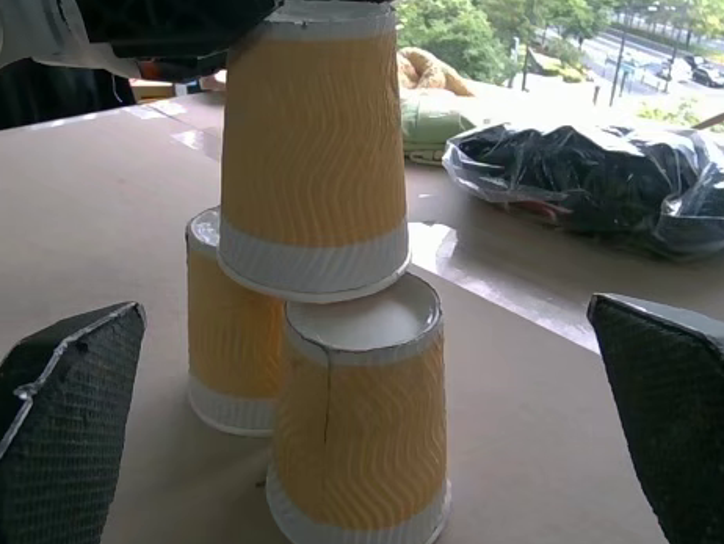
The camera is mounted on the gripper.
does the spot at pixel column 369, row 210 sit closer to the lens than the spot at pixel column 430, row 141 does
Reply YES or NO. YES
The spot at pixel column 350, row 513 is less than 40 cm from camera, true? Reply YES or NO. YES
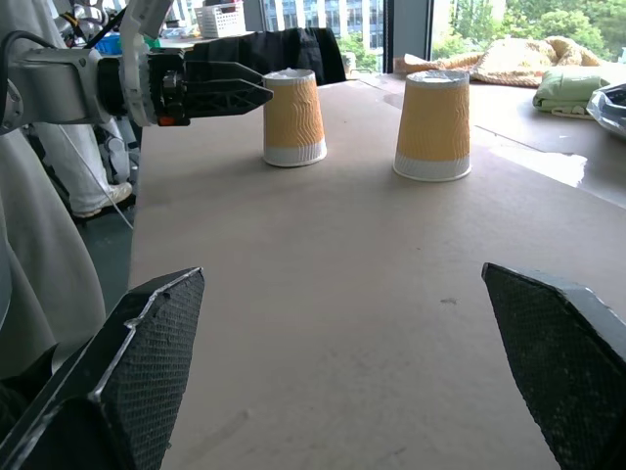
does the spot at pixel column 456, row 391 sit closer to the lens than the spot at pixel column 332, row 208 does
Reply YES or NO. YES
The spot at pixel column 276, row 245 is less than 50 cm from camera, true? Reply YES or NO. YES
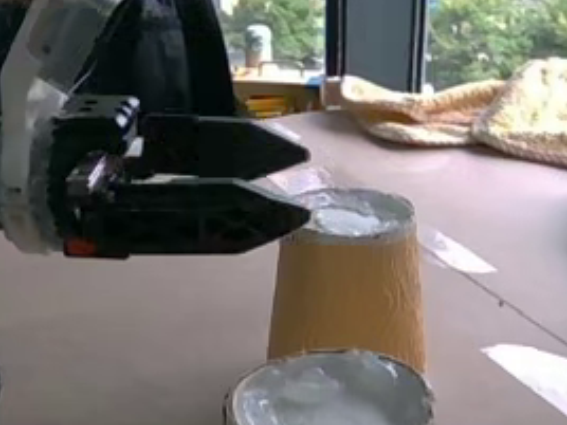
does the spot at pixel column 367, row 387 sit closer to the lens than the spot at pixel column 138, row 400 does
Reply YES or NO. YES
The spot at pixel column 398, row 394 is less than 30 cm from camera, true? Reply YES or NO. YES
